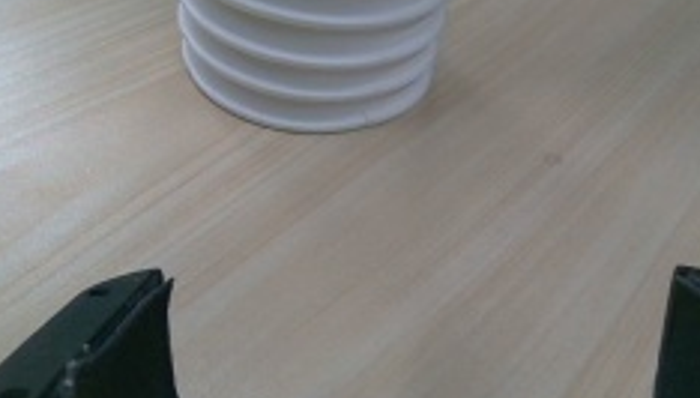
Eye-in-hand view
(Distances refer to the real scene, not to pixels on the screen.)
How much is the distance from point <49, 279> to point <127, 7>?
Roughly 5.0 inches
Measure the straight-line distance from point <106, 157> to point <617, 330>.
Roughly 5.9 inches
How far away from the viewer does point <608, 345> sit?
Roughly 6.4 inches
